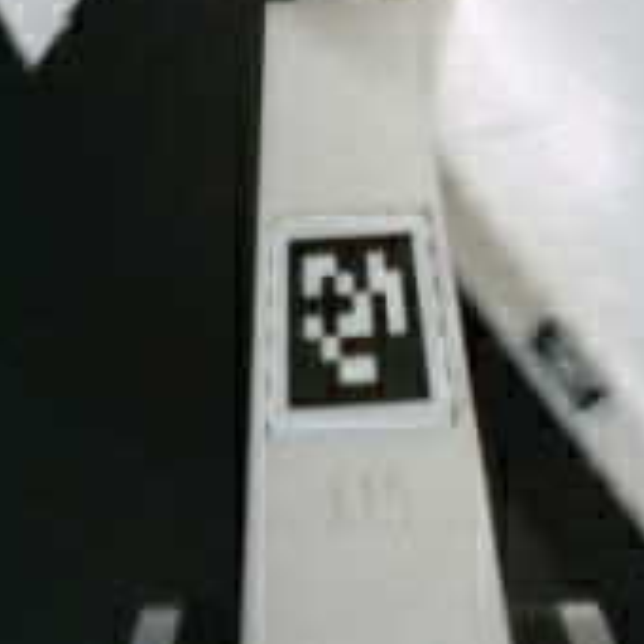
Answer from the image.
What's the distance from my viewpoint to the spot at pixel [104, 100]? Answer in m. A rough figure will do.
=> 0.20m
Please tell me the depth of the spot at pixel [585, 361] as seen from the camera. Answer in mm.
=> 173mm
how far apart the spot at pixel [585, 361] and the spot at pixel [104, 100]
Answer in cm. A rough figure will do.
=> 16cm
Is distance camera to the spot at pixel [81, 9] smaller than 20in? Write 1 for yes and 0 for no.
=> 1
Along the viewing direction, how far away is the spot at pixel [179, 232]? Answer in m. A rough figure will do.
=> 0.19m
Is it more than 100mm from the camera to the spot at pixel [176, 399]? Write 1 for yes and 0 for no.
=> 1
